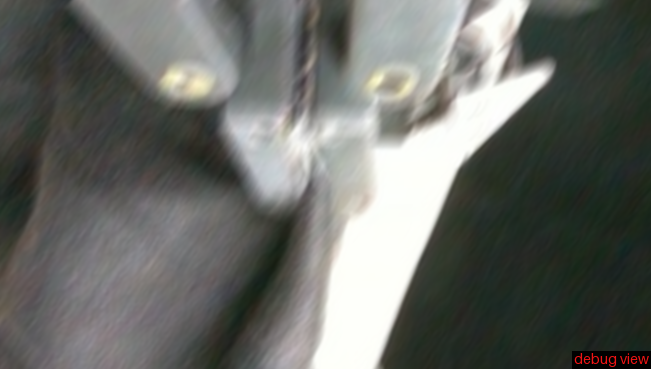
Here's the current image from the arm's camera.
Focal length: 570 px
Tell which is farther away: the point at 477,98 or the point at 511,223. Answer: point at 511,223
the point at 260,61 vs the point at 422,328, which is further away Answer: point at 422,328
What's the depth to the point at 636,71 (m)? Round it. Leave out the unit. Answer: 1.3
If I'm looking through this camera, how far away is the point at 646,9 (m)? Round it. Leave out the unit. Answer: 1.4
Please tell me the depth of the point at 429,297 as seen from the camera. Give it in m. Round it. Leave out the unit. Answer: 1.4
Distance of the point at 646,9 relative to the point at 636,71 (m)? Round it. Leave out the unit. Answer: 0.2
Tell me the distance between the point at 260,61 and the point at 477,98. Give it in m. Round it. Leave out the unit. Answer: 0.3
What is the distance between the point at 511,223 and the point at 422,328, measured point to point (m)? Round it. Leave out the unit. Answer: 0.3
